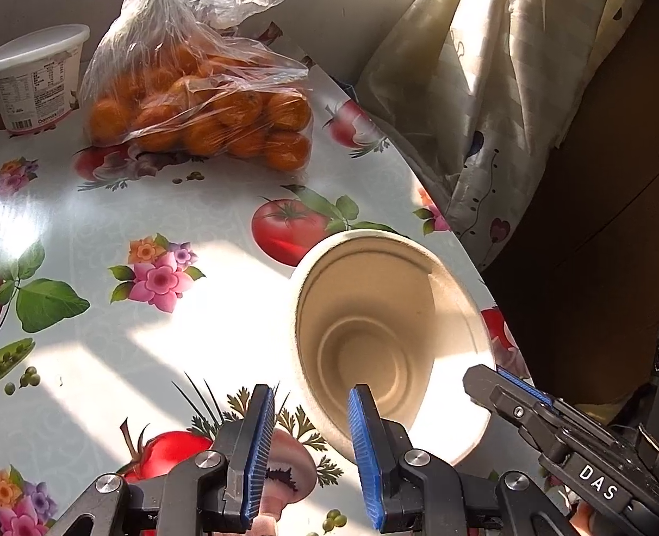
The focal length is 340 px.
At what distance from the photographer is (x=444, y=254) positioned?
0.279 m

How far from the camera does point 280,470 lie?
14.6 centimetres

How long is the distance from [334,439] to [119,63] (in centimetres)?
29.1

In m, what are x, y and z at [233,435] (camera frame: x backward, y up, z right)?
(-0.085, -0.048, -0.028)

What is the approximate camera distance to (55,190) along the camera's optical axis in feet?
0.614

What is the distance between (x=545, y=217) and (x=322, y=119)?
689mm

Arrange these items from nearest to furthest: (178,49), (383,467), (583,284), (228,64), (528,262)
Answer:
1. (383,467)
2. (178,49)
3. (228,64)
4. (583,284)
5. (528,262)

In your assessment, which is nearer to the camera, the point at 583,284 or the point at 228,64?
the point at 228,64

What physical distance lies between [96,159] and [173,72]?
0.311 feet

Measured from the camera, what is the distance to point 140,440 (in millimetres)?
128

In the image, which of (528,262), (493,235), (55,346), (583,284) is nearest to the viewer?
(55,346)

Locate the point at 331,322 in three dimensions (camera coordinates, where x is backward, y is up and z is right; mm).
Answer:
(-193, -32, 2)

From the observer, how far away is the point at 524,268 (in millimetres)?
800

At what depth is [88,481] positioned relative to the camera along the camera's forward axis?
0.340 feet

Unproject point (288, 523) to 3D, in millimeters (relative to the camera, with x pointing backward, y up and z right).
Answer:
(-131, -127, -19)

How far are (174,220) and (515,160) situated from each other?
45.6 centimetres

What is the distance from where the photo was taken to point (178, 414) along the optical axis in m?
0.144

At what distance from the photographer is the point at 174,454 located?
13.1cm

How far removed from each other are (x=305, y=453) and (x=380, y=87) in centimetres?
57.8

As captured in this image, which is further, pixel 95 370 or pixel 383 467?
pixel 95 370

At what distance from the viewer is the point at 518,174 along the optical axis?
434 millimetres

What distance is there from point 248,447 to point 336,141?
1.015 feet

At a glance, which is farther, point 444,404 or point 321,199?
point 321,199
